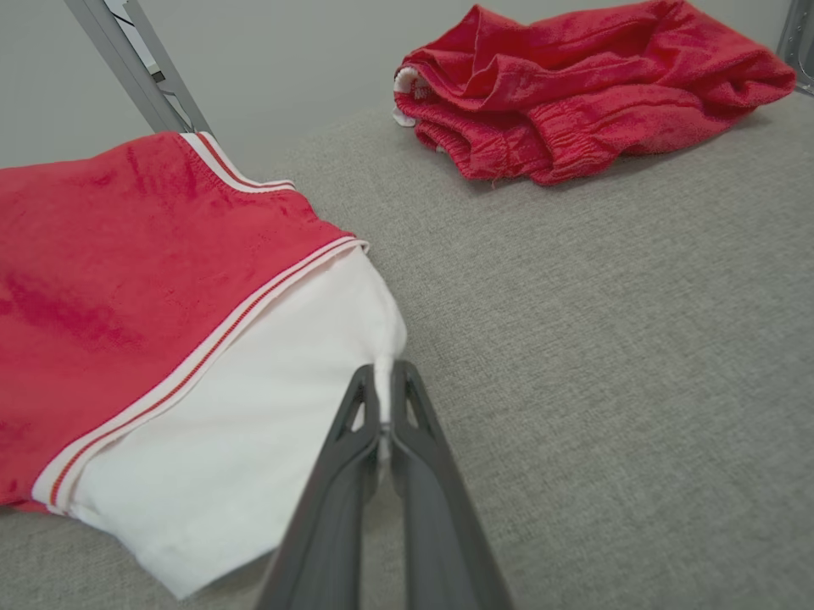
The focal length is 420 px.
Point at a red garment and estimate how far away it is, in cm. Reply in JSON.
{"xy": [573, 90], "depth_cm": 17.9}
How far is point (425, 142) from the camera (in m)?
0.241
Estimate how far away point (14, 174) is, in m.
0.225
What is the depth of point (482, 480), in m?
0.120
